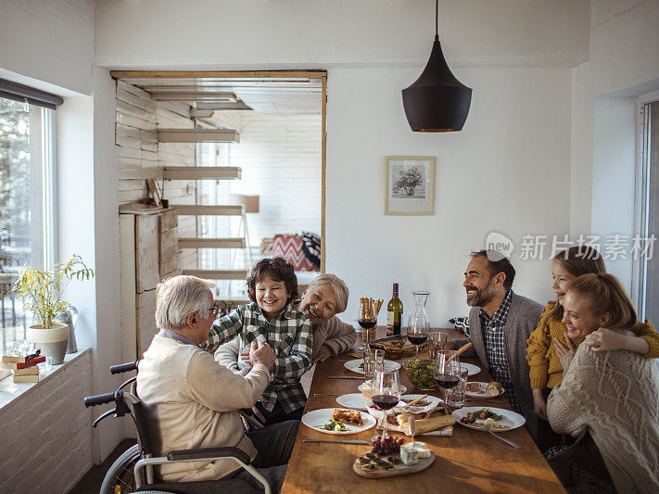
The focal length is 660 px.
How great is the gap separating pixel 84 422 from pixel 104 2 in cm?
263

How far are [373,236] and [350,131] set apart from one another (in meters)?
0.70

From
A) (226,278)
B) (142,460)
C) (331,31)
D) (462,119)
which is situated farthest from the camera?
(226,278)

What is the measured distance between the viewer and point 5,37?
3.19 meters

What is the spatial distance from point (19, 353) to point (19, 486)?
26.1 inches

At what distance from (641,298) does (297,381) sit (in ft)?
7.16

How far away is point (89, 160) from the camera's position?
13.4ft

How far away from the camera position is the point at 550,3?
13.2 ft

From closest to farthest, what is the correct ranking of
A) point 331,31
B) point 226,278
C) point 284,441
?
point 284,441, point 331,31, point 226,278

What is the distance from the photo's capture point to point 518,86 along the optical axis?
421 centimetres

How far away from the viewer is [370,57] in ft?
13.4

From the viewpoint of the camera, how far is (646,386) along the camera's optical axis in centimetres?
236

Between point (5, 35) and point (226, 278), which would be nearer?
point (5, 35)

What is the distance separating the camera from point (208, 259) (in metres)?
8.70

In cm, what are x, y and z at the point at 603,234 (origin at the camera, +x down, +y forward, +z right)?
(-7, 401, 167)

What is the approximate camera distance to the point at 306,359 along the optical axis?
2.97 meters

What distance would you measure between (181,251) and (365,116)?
238cm

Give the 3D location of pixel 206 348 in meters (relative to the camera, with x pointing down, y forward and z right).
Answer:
(0.49, 3.11, -0.59)

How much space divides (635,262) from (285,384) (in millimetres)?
2276

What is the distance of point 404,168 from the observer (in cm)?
426

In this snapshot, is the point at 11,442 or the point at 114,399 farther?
the point at 11,442

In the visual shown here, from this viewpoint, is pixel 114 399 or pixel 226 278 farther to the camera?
pixel 226 278

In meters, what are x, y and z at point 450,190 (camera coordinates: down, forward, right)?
(-0.37, 4.26, 0.79)
